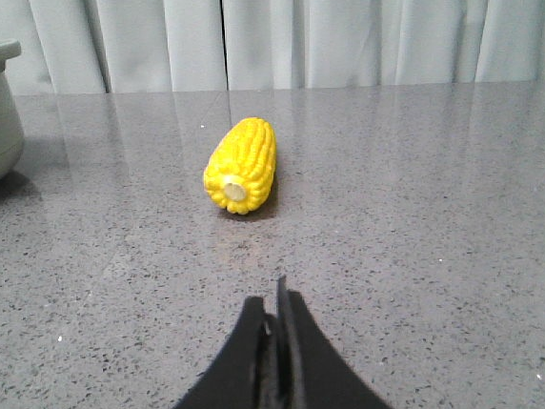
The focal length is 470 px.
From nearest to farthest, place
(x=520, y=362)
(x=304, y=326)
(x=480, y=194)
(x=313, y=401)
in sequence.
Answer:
(x=313, y=401) < (x=304, y=326) < (x=520, y=362) < (x=480, y=194)

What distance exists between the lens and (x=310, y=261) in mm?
297

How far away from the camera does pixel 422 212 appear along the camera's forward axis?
0.353m

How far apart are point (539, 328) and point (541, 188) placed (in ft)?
0.599

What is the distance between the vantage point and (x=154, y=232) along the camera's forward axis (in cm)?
33.9

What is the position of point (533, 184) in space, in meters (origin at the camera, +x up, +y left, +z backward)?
(0.016, -0.213, -0.389)

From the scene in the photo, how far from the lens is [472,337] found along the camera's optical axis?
232 millimetres

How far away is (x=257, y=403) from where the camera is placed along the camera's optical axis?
0.071m

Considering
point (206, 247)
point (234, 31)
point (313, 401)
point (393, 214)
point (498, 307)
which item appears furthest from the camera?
point (234, 31)

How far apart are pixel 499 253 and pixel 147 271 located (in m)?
0.221

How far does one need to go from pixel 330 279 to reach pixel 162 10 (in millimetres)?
595

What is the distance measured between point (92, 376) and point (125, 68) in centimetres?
63.0

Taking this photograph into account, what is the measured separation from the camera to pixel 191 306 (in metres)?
0.261

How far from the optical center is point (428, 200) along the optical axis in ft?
1.211

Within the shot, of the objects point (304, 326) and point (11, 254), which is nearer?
point (304, 326)

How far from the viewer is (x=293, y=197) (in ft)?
1.259

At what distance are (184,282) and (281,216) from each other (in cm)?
10.1

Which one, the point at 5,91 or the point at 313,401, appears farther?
the point at 5,91

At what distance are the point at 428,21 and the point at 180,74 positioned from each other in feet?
1.270

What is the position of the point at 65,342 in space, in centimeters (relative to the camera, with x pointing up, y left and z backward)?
(-7.0, 10.5, -23.9)

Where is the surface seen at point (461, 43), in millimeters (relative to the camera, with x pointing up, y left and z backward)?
(245, -287, -722)

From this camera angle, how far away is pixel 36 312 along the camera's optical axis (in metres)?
0.262

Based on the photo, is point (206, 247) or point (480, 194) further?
point (480, 194)
